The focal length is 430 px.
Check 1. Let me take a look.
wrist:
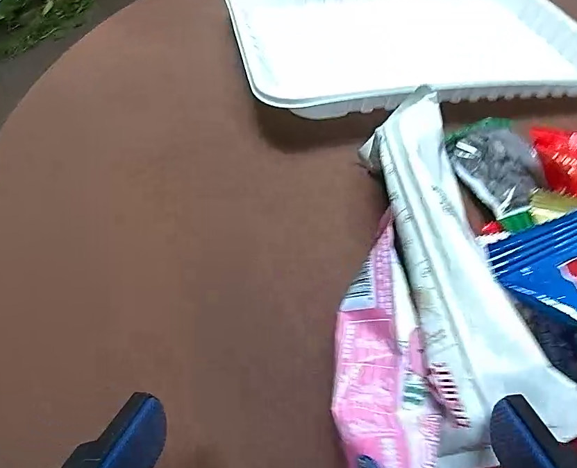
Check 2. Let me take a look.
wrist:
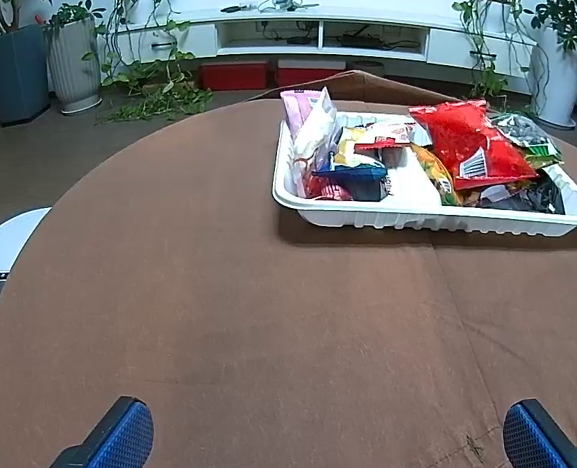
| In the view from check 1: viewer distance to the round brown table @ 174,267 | 0.21 m. |
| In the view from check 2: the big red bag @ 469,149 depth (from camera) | 0.37 m. |
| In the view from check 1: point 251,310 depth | 0.20 m. |
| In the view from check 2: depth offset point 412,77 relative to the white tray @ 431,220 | 1.82 m. |
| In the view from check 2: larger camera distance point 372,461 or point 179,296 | Point 179,296. |
